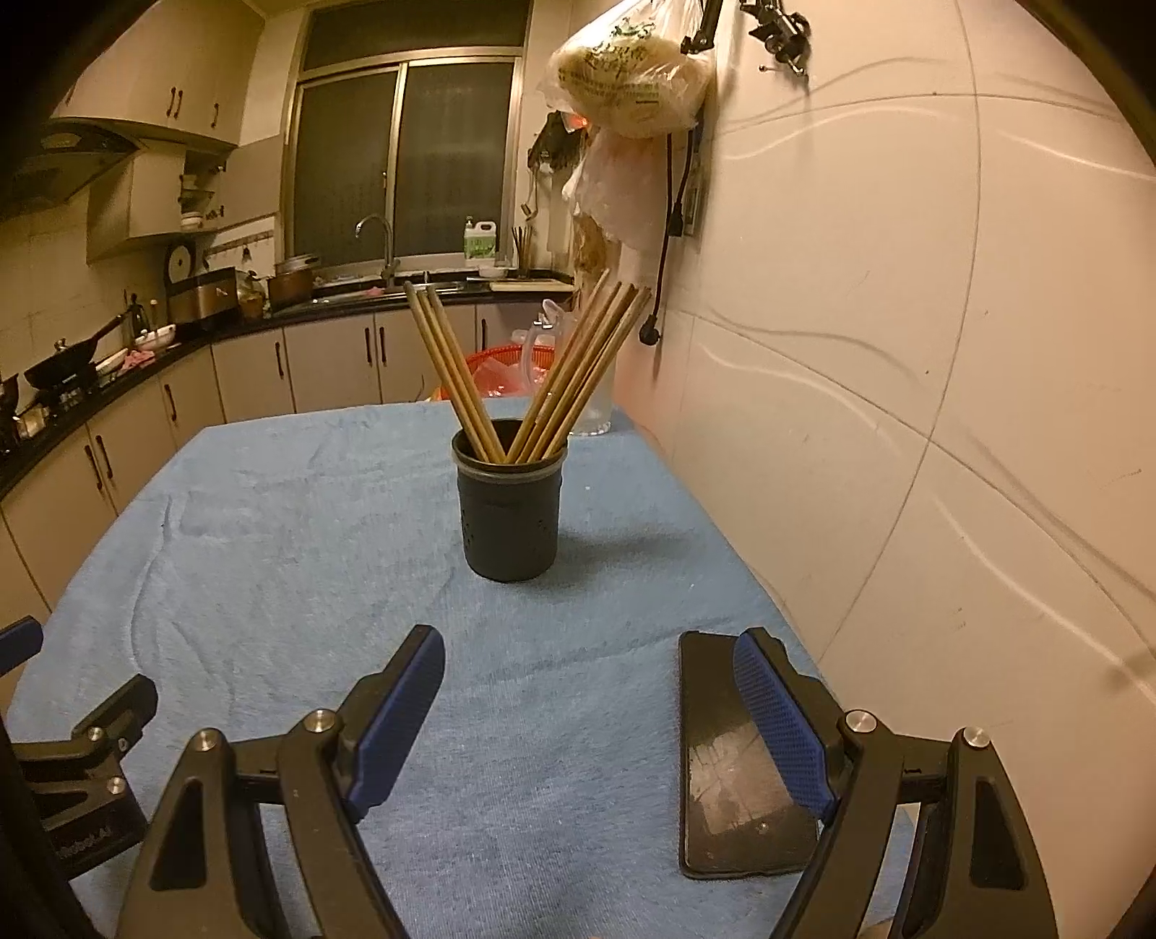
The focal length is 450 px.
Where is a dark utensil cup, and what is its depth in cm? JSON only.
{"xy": [507, 503], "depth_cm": 29.3}
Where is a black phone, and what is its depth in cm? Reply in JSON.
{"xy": [740, 823], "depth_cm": 17.5}
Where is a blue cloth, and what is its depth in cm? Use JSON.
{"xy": [279, 559], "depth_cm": 31.6}
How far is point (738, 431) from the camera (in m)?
0.546
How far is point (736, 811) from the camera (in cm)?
18.1
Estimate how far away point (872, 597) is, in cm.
33.0
